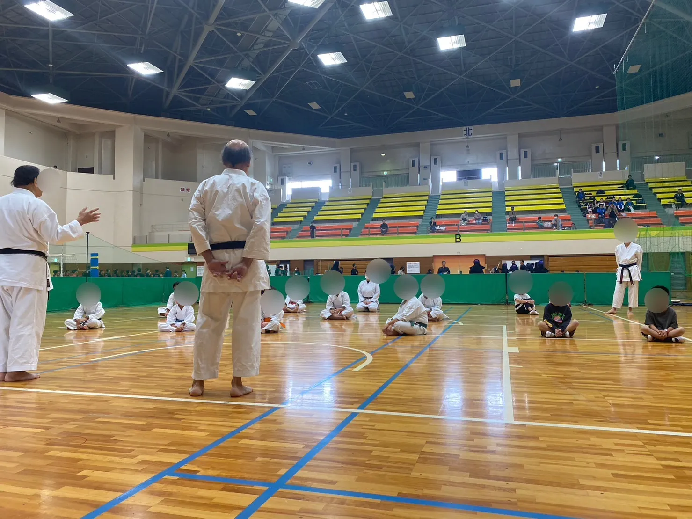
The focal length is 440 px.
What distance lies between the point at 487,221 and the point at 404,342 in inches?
619

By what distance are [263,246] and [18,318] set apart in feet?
7.09

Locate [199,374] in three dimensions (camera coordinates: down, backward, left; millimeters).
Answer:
(773, -2971, 986)

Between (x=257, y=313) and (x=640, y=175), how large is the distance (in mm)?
19066

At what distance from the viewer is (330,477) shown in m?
1.70

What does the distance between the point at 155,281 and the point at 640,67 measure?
17413 millimetres

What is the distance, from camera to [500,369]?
12.8 feet

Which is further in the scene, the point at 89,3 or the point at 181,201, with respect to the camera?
the point at 181,201

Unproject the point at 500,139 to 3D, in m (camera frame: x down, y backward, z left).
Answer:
(-7.11, -26.16, -9.15)

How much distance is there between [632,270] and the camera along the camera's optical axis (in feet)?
30.8

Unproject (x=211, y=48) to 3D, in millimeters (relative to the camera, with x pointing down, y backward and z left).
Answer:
(-8620, -18078, 5505)

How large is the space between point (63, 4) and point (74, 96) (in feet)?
27.7

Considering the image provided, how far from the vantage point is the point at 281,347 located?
215 inches

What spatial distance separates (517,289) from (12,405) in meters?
8.95

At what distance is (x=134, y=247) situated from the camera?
22.4 m

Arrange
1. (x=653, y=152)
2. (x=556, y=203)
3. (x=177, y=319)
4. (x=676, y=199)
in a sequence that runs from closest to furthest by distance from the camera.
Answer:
(x=177, y=319), (x=653, y=152), (x=676, y=199), (x=556, y=203)

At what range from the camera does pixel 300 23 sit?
54.7 ft

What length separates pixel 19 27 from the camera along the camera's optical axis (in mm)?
15664

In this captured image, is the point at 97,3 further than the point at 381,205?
No

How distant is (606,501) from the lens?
4.89 feet

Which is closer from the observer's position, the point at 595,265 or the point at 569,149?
the point at 595,265

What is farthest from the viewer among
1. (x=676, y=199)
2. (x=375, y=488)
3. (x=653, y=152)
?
(x=676, y=199)

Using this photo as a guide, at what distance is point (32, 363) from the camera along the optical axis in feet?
11.6
